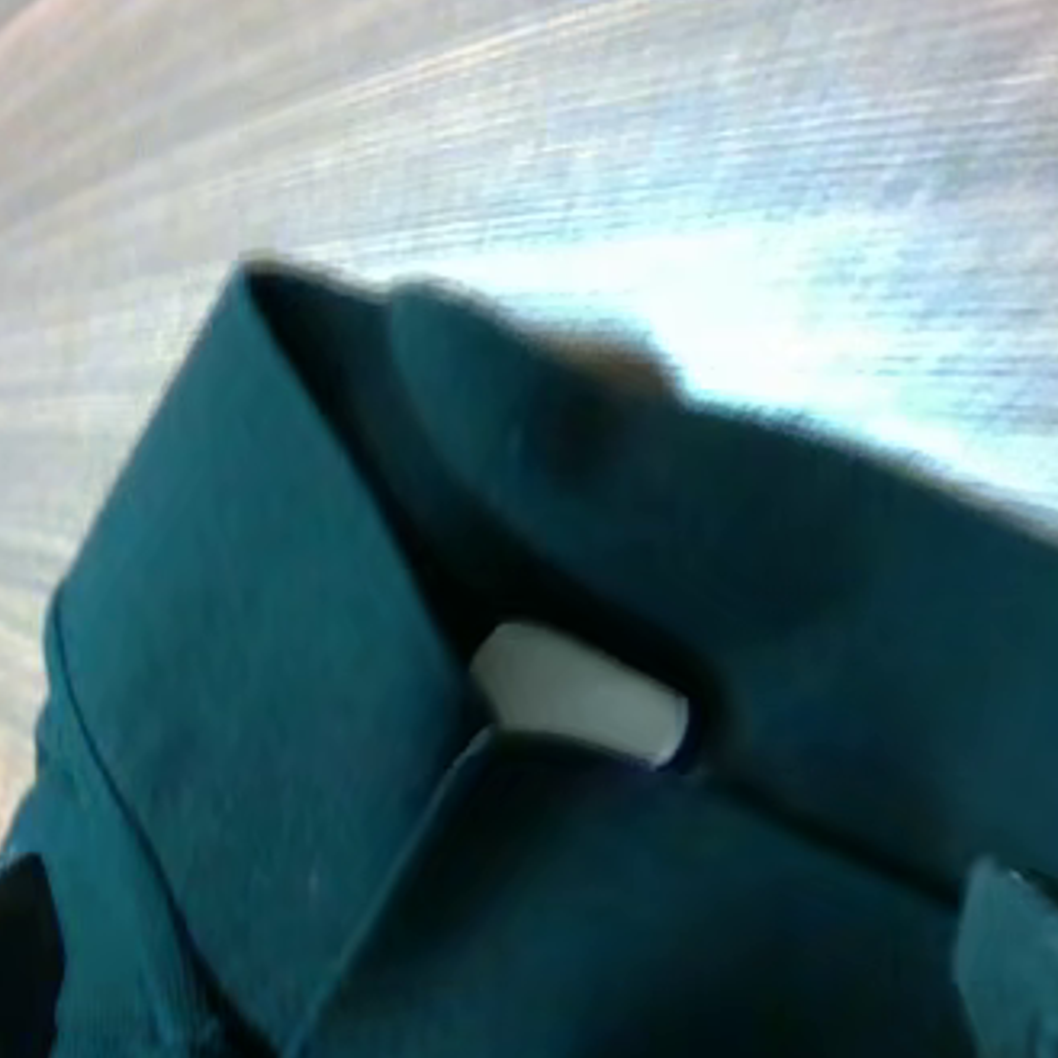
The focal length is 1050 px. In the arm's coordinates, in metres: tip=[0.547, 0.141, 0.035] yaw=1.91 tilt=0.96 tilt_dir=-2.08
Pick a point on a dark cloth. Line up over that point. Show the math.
Dark cloth: pixel (406, 911)
Where the gripper would land: (739, 885)
Offset right in the image ~ -0.033 m
Offset up in the image ~ -0.004 m
Image right, in the arm's axes = (cos(yaw), sin(yaw)) = (cos(1.91), sin(1.91)) = (-0.333, 0.943)
Image up, in the arm's axes = (-sin(yaw), cos(yaw)) = (-0.943, -0.333)
Move = offset right * image right + offset up * image up = -0.033 * (-0.333, 0.943) + (-0.004) * (-0.943, -0.333) = (0.015, -0.030) m
Target = tip + move = (0.547, 0.141) + (0.015, -0.030) = (0.562, 0.111) m
Length of the move = sqrt(0.015**2 + (-0.030)**2) = 0.034 m
Lined up to begin with (within 0.02 m)? 0.034 >= 0.02, so no
